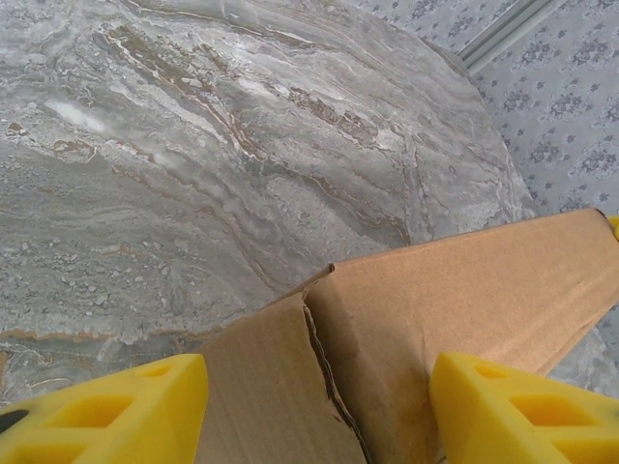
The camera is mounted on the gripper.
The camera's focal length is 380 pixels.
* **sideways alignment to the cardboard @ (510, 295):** right 3 inches
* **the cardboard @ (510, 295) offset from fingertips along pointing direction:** 2 inches
